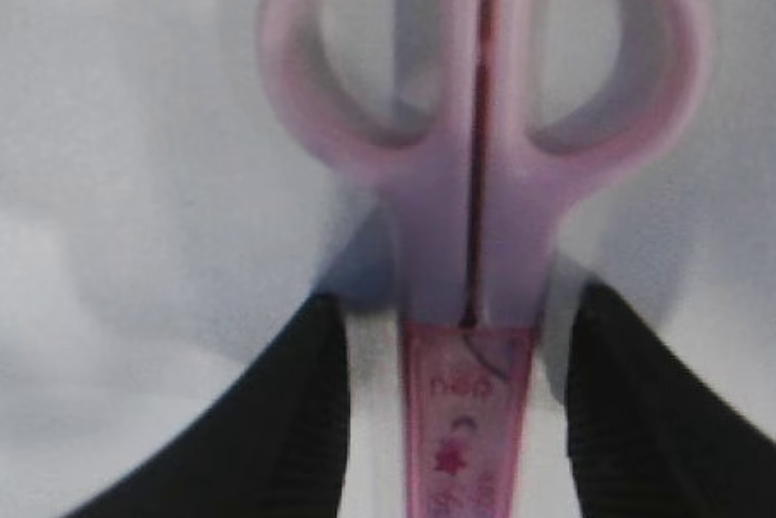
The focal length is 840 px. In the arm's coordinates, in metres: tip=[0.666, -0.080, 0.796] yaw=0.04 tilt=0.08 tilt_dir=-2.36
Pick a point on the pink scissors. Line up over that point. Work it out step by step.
Pink scissors: pixel (476, 194)
Where the gripper would land: (453, 316)
Offset right in the picture ≈ 0.003 m
Offset up in the picture ≈ 0.023 m
Picture right, in the arm's axes = (cos(yaw), sin(yaw)) = (cos(0.04), sin(0.04)) = (0.999, 0.040)
Picture up, in the arm's axes = (-sin(yaw), cos(yaw)) = (-0.040, 0.999)
Move = offset right × picture right + offset up × picture up = 0.003 × (0.999, 0.040) + 0.023 × (-0.040, 0.999) = (0.002, 0.023) m
New position = tip + move = (0.666, -0.080) + (0.002, 0.023) = (0.668, -0.057) m
Length of the move = √(0.002² + 0.023²) = 0.023 m
Already lined up (within 0.02 m)? 0.023 ≥ 0.02, so no
